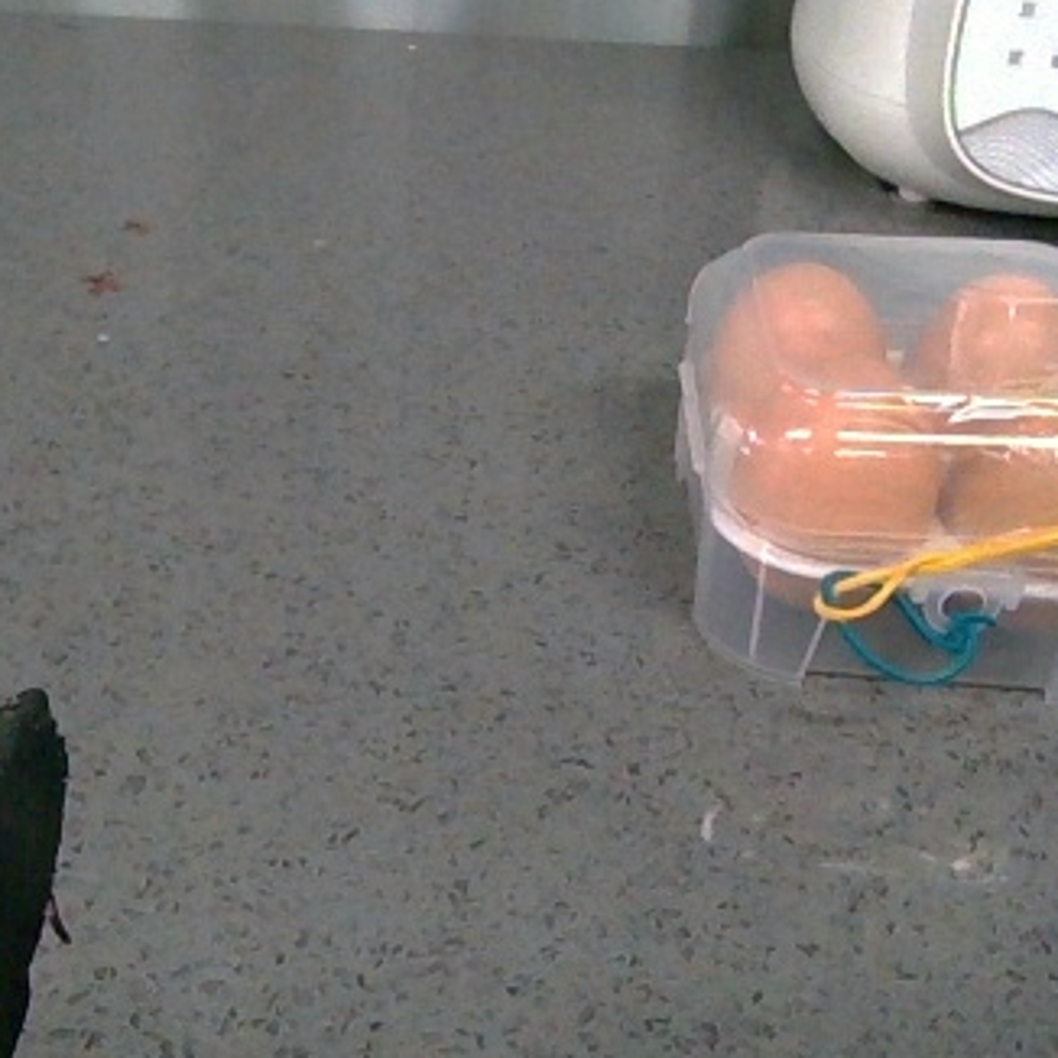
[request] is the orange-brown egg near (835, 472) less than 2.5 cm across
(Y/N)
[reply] N
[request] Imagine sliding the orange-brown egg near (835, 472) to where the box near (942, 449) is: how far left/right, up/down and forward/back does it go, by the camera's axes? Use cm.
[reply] right: 2.1 / up: 0.4 / forward: 0.0
